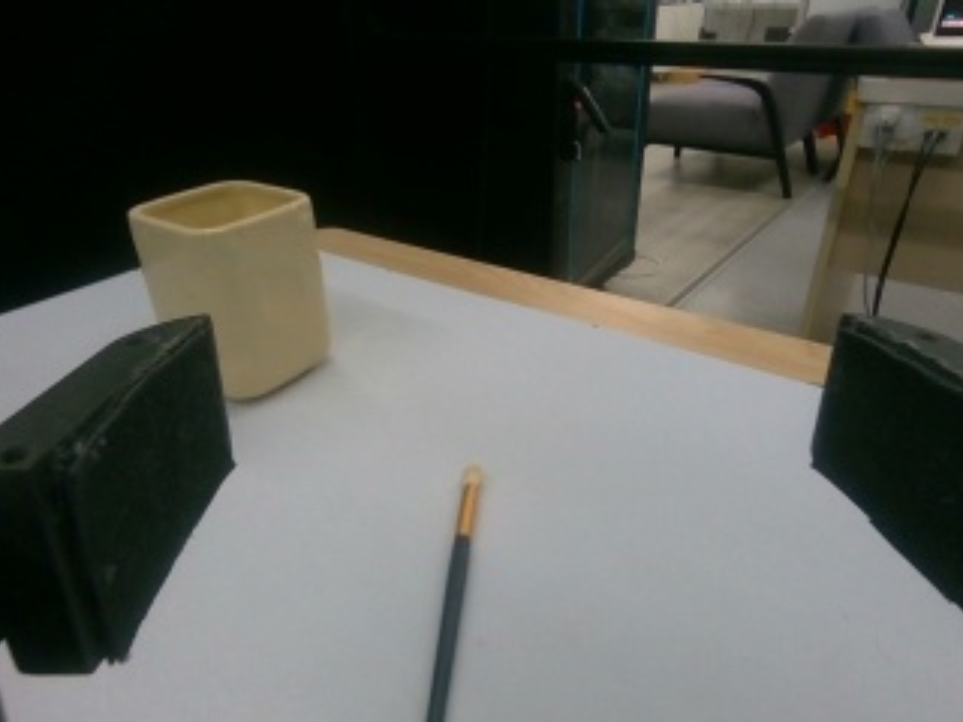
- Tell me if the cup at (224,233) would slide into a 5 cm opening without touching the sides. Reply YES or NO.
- NO
